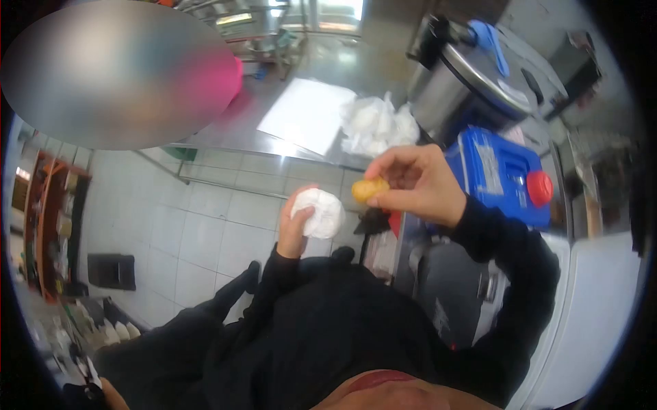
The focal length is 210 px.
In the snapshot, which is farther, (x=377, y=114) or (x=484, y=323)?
(x=377, y=114)

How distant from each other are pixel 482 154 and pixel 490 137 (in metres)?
0.07

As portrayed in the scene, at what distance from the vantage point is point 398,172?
0.23 meters

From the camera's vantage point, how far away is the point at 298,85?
27.65 inches

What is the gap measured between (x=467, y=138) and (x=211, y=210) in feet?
5.28

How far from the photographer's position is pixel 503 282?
22.0 centimetres

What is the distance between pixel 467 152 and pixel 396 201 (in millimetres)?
314

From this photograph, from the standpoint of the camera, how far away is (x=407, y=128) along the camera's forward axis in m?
0.61

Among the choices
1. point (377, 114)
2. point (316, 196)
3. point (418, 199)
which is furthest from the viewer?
point (377, 114)

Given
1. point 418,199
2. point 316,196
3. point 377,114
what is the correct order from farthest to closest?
point 377,114 → point 316,196 → point 418,199

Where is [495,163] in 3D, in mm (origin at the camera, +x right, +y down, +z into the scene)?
(366, -88, 340)

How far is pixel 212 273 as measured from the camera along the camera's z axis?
1.34 meters

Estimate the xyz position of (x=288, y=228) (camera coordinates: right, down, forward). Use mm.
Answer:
(-62, 40, 344)

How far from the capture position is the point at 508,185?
0.33 metres

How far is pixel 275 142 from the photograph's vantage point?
26.00 inches

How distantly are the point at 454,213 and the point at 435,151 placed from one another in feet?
0.20

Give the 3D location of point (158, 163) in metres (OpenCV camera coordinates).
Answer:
(-1.371, -0.330, 1.287)

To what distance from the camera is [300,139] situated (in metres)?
0.65

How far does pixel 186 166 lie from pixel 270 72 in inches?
48.92

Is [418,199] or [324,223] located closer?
[418,199]

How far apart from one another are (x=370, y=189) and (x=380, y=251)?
1.11 m

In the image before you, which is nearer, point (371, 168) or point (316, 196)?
point (371, 168)

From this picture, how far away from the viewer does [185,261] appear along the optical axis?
1.36 metres
